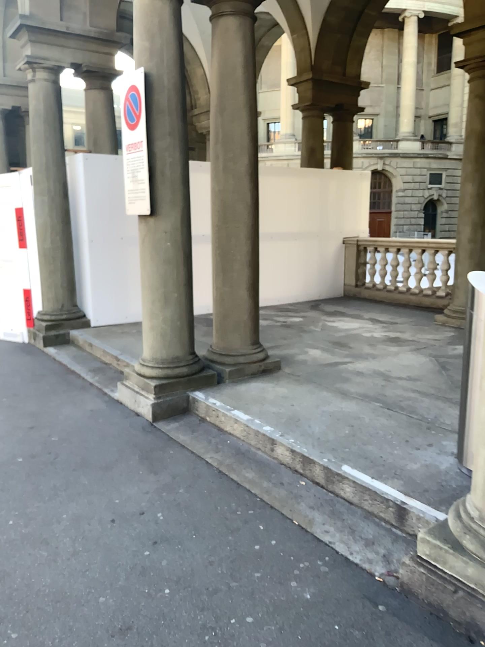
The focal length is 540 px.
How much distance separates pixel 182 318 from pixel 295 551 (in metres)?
2.25

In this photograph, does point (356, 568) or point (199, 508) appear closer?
point (356, 568)

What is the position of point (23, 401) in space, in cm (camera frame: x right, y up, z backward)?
(-187, -73, -461)

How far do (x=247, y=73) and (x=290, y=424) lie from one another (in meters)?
2.81

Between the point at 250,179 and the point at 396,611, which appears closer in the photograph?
the point at 396,611

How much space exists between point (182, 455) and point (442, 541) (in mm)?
1827

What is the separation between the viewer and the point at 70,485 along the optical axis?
314cm

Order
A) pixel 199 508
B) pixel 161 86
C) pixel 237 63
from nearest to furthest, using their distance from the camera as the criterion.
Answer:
pixel 199 508 → pixel 161 86 → pixel 237 63

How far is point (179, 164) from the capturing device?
4.09m

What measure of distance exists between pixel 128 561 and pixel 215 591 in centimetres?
45

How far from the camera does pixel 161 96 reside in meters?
3.99

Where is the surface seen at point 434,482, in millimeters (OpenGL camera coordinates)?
(981, -845, -2740)

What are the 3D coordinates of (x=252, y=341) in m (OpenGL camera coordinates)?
(0.10, -0.22, -4.74)

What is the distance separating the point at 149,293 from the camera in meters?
4.29

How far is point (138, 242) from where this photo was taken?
168 inches

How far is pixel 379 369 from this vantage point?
4734 millimetres

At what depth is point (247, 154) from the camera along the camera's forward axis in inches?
175

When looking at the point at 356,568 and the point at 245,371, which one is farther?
the point at 245,371

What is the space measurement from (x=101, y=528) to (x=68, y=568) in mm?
317

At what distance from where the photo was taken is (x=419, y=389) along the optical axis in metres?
4.19

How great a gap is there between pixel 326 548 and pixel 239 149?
10.3 ft

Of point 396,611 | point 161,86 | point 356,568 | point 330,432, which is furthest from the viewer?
point 161,86

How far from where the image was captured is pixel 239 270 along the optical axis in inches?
181
